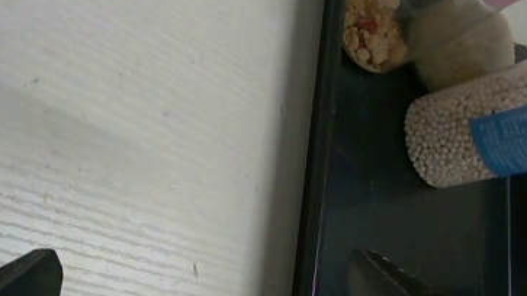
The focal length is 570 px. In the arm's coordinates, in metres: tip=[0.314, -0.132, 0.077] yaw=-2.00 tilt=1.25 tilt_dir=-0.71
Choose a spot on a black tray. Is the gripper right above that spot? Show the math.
Black tray: pixel (476, 241)
Where the gripper would land: (84, 285)
Offset right in the image ~ 0.277 m
Offset up in the image ~ 0.048 m
Image right, in the arm's axes = (cos(yaw), sin(yaw)) = (cos(-2.00), sin(-2.00)) = (-0.416, -0.909)
Image up, in the arm's axes = (-sin(yaw), cos(yaw)) = (0.909, -0.416)
Move = offset right * image right + offset up * image up = 0.277 * (-0.416, -0.909) + 0.048 * (0.909, -0.416) = (-0.072, -0.272) m
New position = tip + move = (0.314, -0.132) + (-0.072, -0.272) = (0.242, -0.404) m
Length of the move = sqrt((-0.072)**2 + (-0.272)**2) = 0.281 m
Lined up (within 0.02 m)? 0.281 >= 0.02, so no
